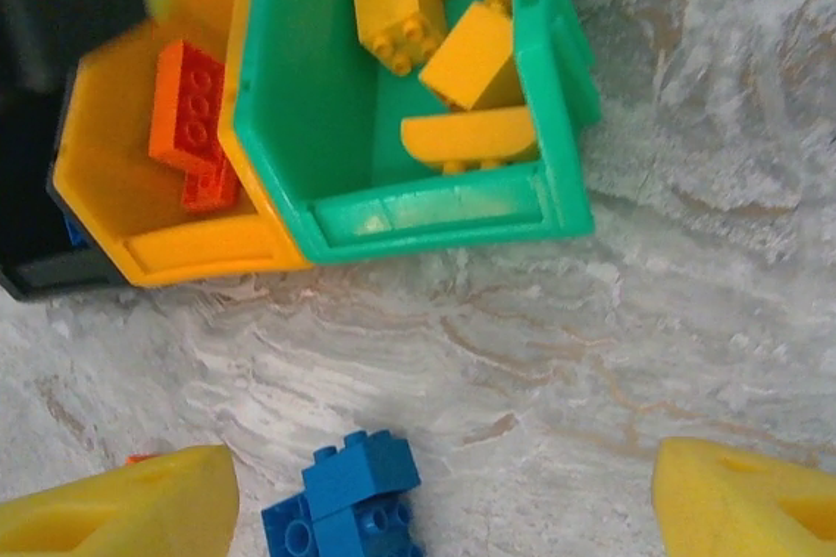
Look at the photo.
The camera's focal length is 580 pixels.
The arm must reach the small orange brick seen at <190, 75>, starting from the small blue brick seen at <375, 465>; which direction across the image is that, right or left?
left

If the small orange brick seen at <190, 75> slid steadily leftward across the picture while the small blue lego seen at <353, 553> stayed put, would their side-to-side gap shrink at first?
no

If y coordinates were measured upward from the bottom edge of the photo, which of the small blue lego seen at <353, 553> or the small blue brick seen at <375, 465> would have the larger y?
the small blue brick

